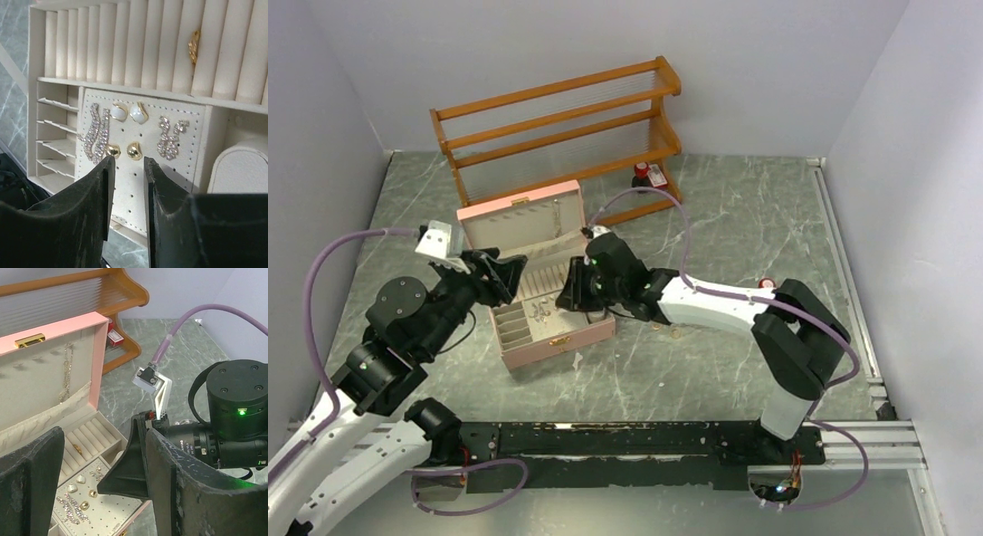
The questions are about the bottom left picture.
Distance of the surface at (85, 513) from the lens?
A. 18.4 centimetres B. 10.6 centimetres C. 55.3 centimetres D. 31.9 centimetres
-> D. 31.9 centimetres
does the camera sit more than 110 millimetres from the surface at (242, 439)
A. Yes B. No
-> A. Yes
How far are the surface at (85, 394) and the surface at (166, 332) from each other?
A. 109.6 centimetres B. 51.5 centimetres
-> B. 51.5 centimetres
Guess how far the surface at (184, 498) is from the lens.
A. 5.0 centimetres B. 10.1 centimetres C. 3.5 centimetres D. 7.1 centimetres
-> D. 7.1 centimetres
